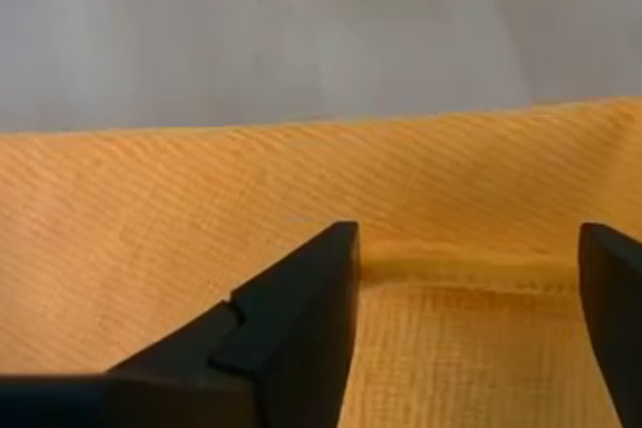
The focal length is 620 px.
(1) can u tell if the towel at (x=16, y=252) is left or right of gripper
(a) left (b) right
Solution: (a)
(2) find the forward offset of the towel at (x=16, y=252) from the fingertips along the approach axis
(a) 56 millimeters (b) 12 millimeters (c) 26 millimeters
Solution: (b)
